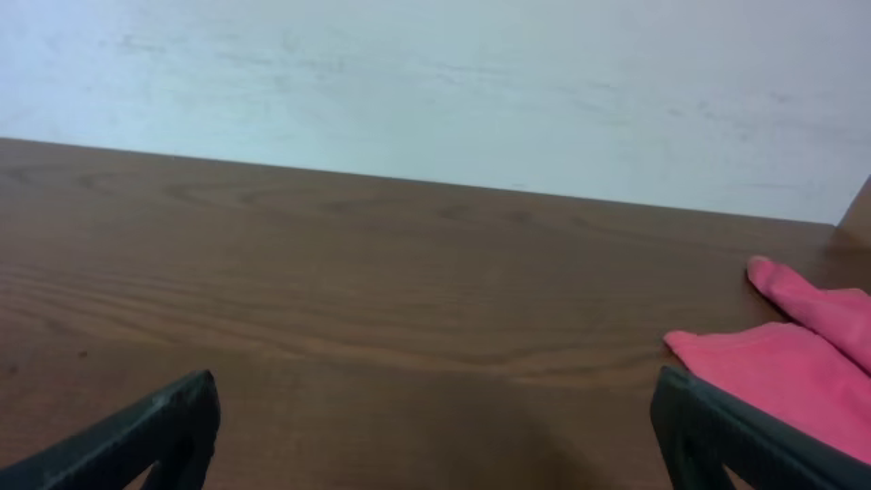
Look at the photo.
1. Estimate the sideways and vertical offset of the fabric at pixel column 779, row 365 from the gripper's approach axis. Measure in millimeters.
It's 273 millimeters right and 160 millimeters down.
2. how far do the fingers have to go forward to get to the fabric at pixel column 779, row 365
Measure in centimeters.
20.4 centimeters along the approach axis.
